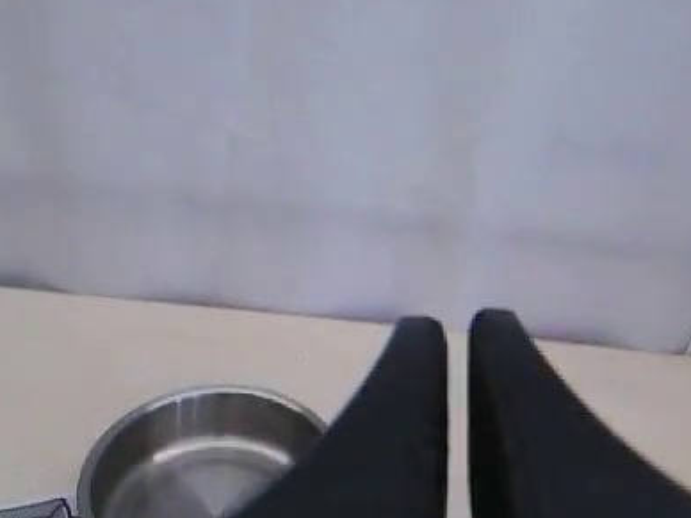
Am I right that the surface at (x=501, y=214) is closer to the camera than the surface at (x=504, y=396), or not? Yes or no?

no

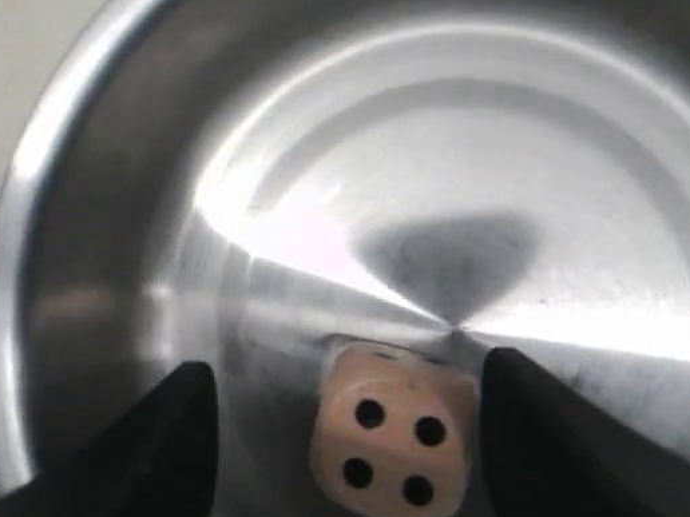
Am I right that the surface at (x=678, y=275) is closer to the camera than the surface at (x=530, y=369), or not? Yes or no?

no

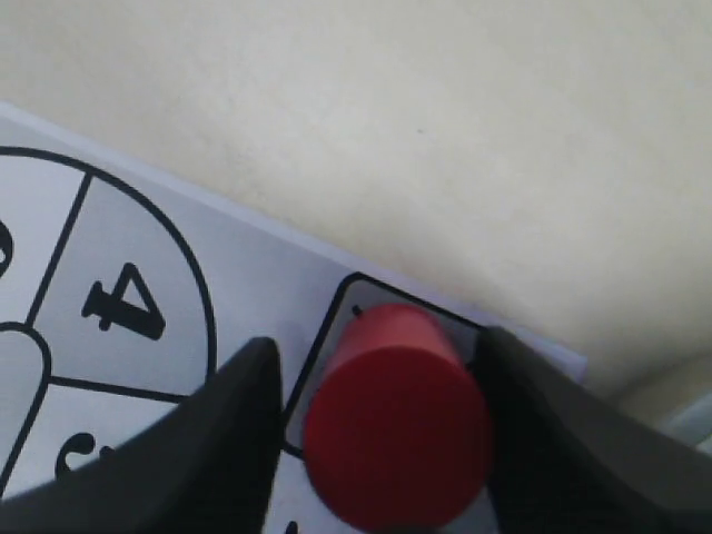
Am I right that the surface at (x=394, y=496) is closer to the camera than the surface at (x=140, y=266), or not? Yes or no?

yes

